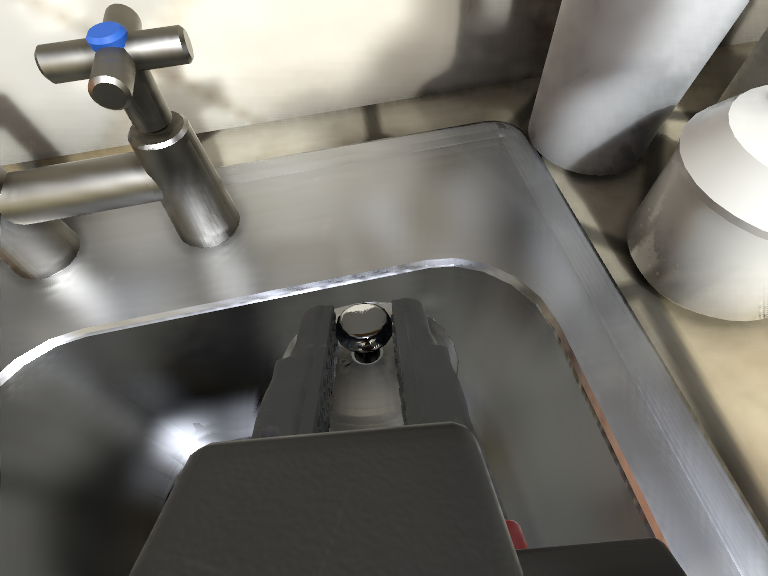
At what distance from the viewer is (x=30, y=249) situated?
8.52 inches

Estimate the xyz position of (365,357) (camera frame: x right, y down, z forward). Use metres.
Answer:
(-0.007, 0.025, 0.164)

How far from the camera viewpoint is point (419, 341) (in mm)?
132

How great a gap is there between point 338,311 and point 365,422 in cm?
5.7

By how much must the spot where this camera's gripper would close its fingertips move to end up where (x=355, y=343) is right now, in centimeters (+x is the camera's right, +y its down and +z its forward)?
(-0.2, 0.6, -1.6)

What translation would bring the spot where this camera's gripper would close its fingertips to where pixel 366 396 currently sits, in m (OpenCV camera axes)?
(0.001, 0.024, -0.014)

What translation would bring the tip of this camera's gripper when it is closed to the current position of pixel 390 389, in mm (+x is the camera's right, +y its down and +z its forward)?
(9, 22, -12)

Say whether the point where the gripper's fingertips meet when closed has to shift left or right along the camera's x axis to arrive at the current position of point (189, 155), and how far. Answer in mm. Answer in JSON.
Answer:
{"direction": "left", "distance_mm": 78}

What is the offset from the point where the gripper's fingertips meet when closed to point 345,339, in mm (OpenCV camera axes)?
(-6, 5, -14)

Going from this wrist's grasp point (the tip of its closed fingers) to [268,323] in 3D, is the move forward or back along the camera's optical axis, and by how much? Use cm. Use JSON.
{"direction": "forward", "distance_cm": 7.0}

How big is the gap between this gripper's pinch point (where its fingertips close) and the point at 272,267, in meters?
0.082

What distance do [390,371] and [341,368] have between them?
18 mm

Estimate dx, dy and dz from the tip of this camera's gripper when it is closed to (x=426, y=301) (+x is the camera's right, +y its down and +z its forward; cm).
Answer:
(3.1, -0.5, 8.6)

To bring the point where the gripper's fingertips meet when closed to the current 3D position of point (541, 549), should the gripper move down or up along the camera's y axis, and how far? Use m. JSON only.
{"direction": "down", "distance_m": 0.021}

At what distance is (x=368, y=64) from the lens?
27.8cm

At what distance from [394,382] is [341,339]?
2.4 centimetres

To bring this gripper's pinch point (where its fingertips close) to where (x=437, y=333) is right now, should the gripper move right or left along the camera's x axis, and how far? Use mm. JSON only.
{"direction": "right", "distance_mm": 28}

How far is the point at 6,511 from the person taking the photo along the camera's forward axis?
204mm

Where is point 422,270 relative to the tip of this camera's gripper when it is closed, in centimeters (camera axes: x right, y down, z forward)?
(2.7, -2.2, 6.3)

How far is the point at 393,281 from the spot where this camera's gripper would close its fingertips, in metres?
0.068
